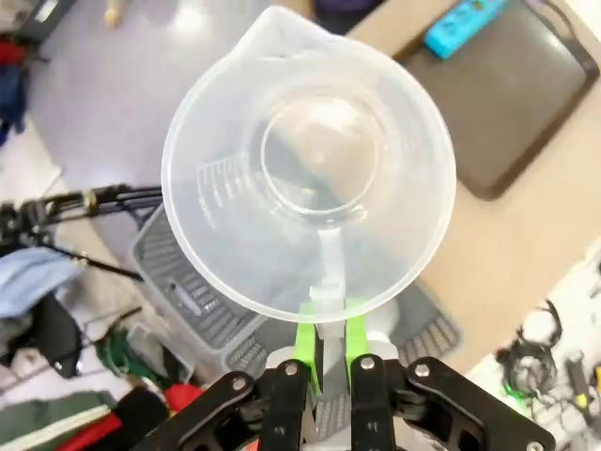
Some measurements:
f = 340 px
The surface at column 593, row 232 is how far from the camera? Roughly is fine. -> 48 centimetres
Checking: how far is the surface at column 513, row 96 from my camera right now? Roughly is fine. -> 48 centimetres
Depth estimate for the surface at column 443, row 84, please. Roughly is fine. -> 50 centimetres
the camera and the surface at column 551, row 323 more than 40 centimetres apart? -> yes
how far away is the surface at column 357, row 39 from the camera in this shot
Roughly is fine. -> 52 centimetres
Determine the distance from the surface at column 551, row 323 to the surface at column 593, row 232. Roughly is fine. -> 27 centimetres
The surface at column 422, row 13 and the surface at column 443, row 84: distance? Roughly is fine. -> 14 centimetres
